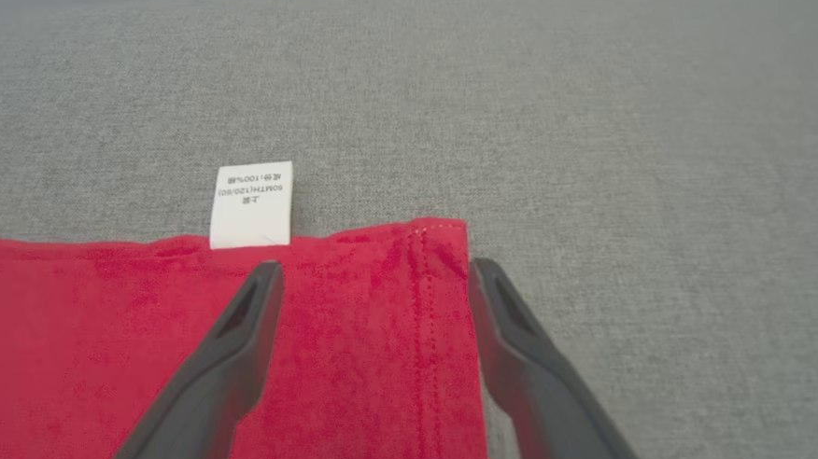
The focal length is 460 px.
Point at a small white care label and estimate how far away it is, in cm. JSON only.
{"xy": [251, 203], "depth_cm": 14.8}
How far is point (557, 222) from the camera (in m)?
0.152
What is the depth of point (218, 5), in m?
0.244
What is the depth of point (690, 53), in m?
0.192
